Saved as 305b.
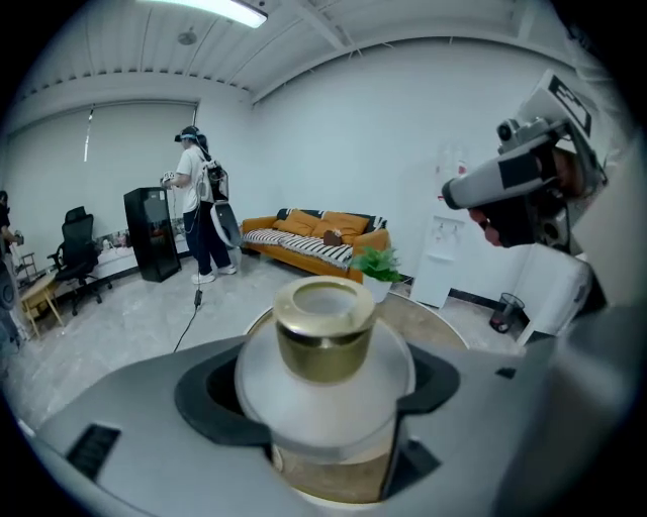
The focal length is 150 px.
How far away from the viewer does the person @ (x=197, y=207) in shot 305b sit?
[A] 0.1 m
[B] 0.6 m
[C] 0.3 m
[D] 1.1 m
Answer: D
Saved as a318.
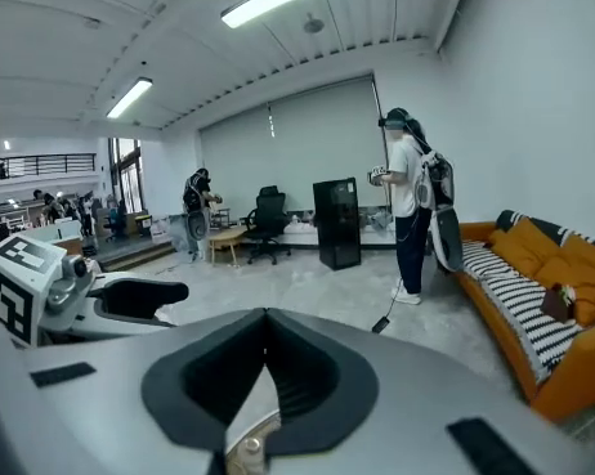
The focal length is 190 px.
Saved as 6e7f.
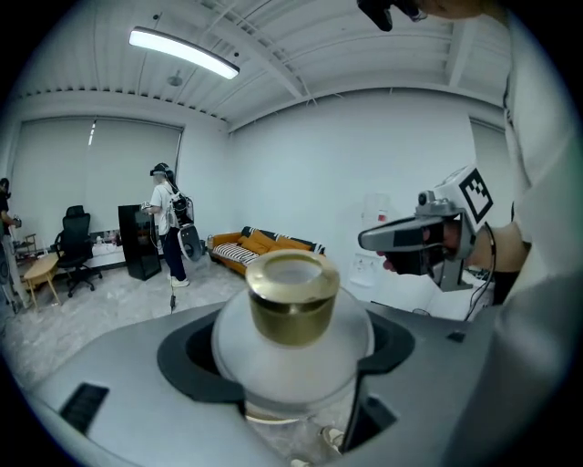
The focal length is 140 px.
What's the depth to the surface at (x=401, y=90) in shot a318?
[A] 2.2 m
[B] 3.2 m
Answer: A
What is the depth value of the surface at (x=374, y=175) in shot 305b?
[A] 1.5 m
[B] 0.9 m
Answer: A
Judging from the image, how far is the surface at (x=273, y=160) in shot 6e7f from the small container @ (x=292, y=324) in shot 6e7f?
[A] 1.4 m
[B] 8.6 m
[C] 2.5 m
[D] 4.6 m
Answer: C
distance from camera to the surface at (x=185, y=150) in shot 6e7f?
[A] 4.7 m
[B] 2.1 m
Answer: B
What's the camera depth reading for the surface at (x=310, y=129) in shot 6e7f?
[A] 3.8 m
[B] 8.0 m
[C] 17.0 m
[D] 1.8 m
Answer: D
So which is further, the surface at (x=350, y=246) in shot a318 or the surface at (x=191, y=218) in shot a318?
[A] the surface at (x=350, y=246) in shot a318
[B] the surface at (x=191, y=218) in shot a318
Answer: B
